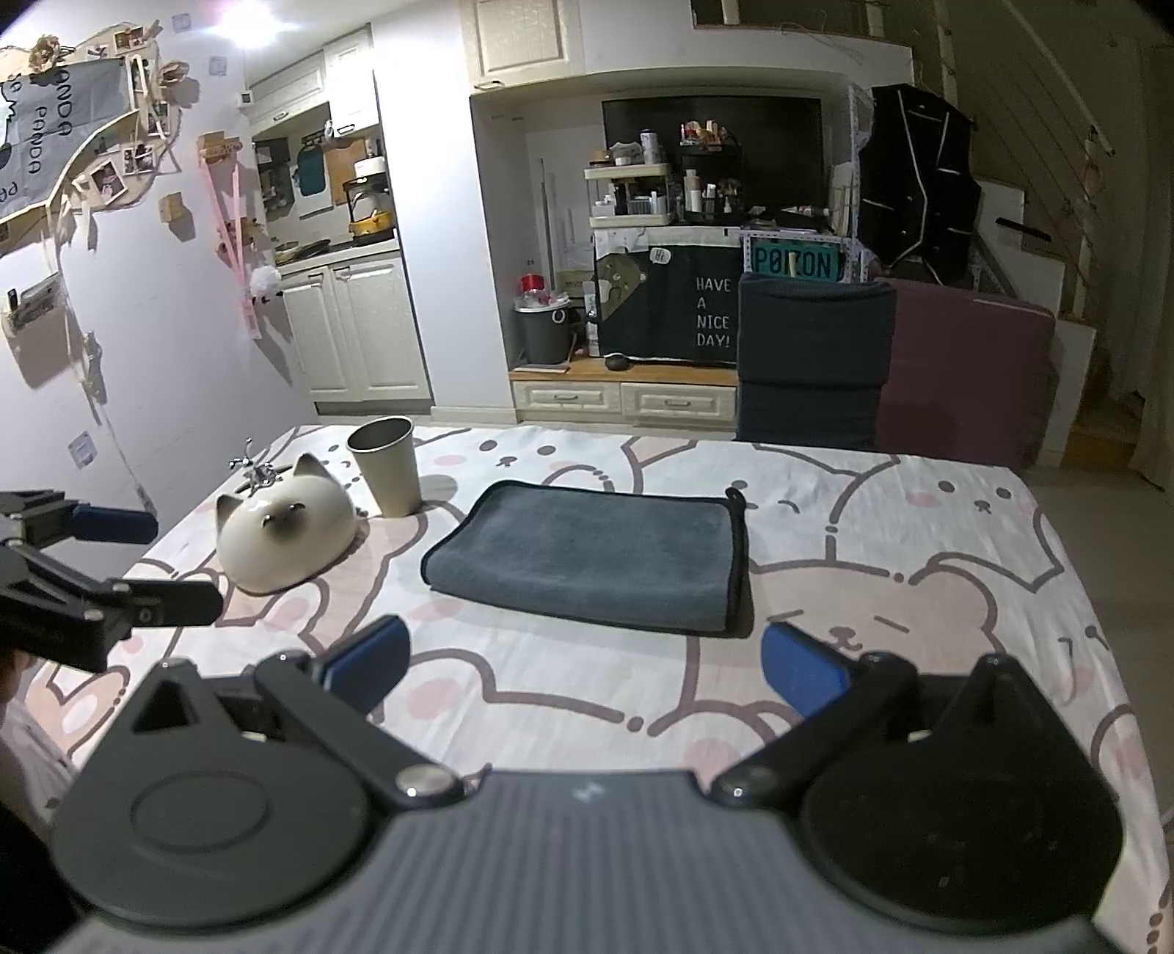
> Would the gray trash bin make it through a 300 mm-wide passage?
Yes.
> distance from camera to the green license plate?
1800 mm.
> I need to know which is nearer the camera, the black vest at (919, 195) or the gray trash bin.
The black vest.
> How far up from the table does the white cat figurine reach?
99 mm.
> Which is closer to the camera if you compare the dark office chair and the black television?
The dark office chair.
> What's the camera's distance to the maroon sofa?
1606 mm.
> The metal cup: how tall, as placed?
100 mm.
